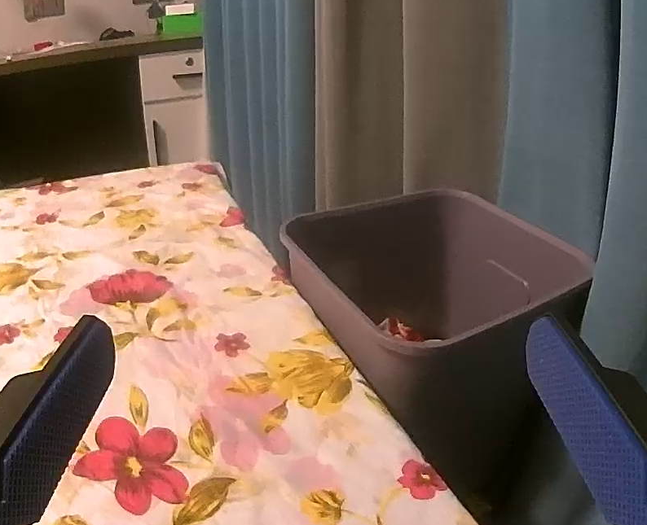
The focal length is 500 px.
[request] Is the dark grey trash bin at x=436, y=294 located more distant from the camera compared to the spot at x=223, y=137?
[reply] No.
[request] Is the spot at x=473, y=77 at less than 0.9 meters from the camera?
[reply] Yes.
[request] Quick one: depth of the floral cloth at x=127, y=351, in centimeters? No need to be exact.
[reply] 38
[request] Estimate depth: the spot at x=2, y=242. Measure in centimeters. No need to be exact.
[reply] 54
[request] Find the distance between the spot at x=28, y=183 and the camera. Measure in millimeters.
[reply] 1615
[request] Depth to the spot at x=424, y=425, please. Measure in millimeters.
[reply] 371
